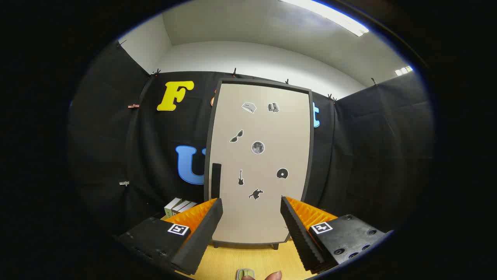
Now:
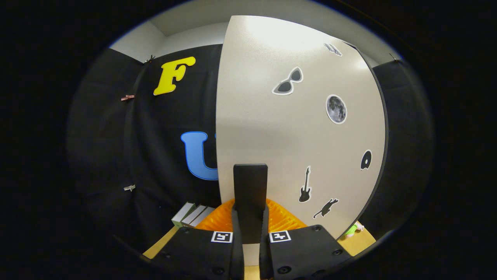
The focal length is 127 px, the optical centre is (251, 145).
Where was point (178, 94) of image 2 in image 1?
[177, 115]
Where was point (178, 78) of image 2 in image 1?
[178, 100]
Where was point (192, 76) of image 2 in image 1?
[189, 100]
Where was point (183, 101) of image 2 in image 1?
[180, 122]
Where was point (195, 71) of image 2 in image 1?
[192, 96]
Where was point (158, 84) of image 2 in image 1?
[161, 101]
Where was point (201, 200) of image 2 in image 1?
[186, 198]
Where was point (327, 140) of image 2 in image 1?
[252, 162]
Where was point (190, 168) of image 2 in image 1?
[180, 174]
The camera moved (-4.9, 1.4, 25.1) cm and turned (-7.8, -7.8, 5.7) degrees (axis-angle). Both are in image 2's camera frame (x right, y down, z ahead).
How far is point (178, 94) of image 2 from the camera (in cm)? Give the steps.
Same point in image 1: (177, 115)
Lens distortion: too large to triangulate
Estimated depth ≈ 59.2 cm
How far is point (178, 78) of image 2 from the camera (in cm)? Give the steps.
Same point in image 1: (178, 100)
Lens distortion: too large to triangulate
Estimated depth ≈ 57.6 cm
